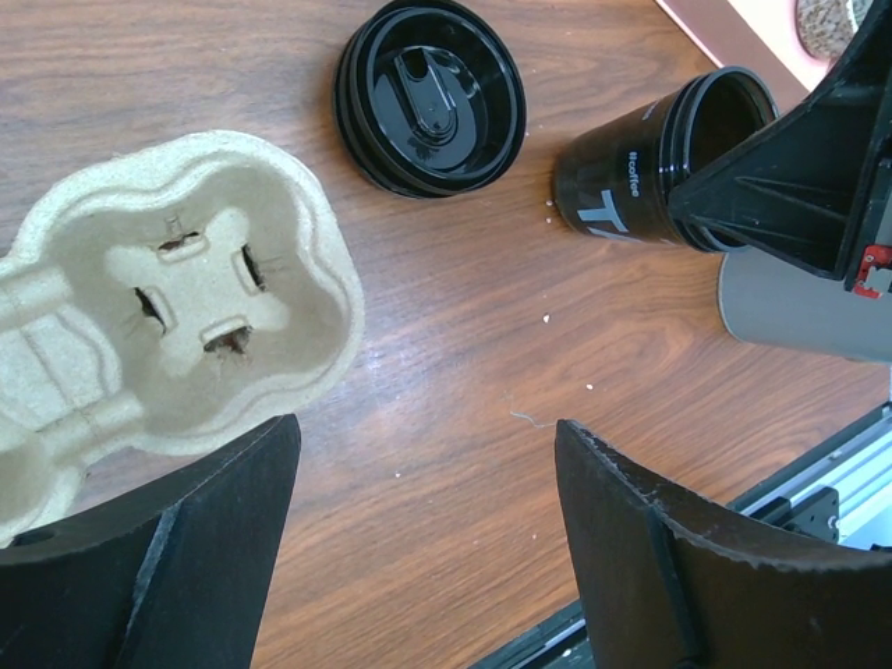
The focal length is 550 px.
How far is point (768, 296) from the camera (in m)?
0.407
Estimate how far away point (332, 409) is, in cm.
29.5
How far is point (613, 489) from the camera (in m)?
0.094
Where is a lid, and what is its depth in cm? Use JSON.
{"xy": [428, 91], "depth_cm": 26.2}
